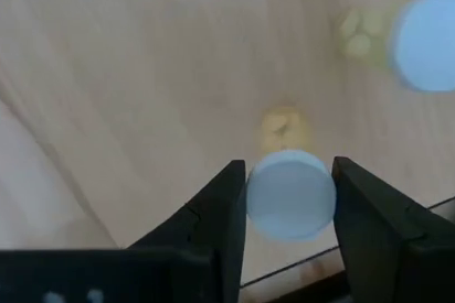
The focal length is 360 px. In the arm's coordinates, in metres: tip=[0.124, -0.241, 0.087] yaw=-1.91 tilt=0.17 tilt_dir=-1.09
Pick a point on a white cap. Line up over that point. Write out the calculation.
White cap: pixel (292, 195)
Spot straight below the gripper: (281, 175)
Gap right in the picture ≈ 0.000 m
Gap up in the picture ≈ 0.000 m
Picture right, in the arm's axes = (cos(yaw), sin(yaw)) = (cos(-1.91), sin(-1.91)) = (-0.333, -0.943)
Picture up, in the arm's axes = (-sin(yaw), cos(yaw)) = (0.943, -0.333)
Move = gap right · picture right + gap up · picture up = 0.000 · (-0.333, -0.943) + 0.000 · (0.943, -0.333) = (0.000, 0.000) m
Target = tip + move = (0.124, -0.241) + (0.000, 0.000) = (0.124, -0.241) m
Length of the move = √(0.000² + 0.000²) = 0.000 m
Lined up already (within 0.02 m)? 0.000 < 0.02, so yes
